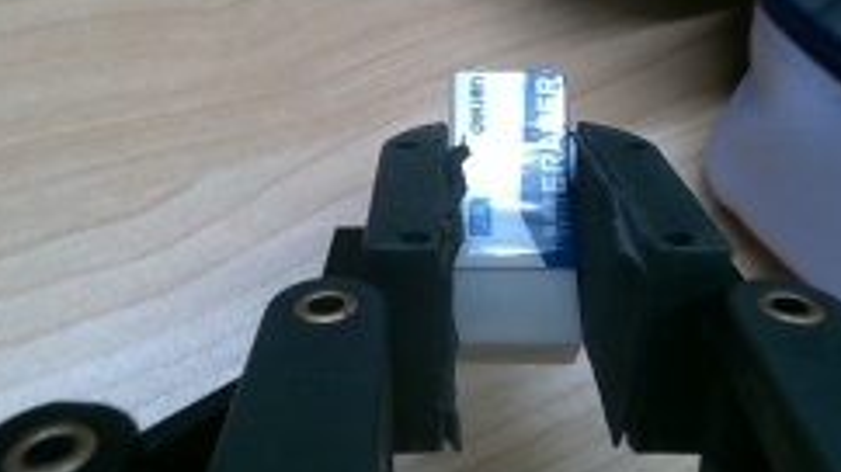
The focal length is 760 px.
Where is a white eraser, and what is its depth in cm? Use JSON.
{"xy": [516, 314], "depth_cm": 9.1}
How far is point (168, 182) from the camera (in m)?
0.15
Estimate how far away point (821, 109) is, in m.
0.12
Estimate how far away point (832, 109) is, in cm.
11.9
